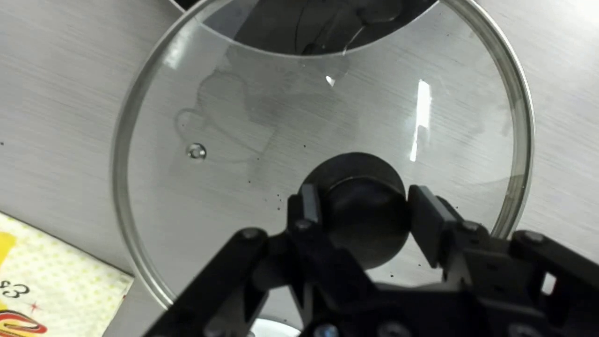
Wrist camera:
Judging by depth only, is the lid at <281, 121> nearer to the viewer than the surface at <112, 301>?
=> yes
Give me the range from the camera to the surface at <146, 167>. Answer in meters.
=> Approximately 0.383m.
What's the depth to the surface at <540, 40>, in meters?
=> 0.336m or so.
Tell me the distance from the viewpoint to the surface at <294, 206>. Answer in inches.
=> Approximately 5.7in.
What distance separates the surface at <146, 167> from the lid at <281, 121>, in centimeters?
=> Estimated: 16.0cm.
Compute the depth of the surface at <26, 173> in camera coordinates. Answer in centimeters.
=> Depth: 39.4cm.
